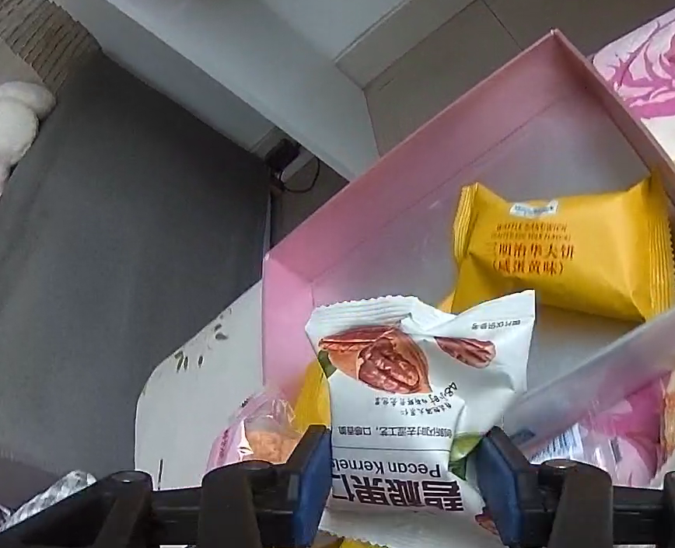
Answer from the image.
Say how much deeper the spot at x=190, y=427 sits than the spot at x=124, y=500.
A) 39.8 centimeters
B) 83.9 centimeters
A) 39.8 centimeters
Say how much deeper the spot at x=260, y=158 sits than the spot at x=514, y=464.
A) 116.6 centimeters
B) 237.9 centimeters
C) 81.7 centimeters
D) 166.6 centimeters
A) 116.6 centimeters
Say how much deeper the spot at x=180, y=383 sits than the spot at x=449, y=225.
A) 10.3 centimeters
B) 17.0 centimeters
B) 17.0 centimeters
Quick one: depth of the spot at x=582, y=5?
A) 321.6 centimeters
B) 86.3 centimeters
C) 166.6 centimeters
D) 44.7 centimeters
B) 86.3 centimeters
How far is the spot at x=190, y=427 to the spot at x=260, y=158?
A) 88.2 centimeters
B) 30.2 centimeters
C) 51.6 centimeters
A) 88.2 centimeters
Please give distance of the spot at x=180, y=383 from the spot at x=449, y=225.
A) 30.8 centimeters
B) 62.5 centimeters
A) 30.8 centimeters
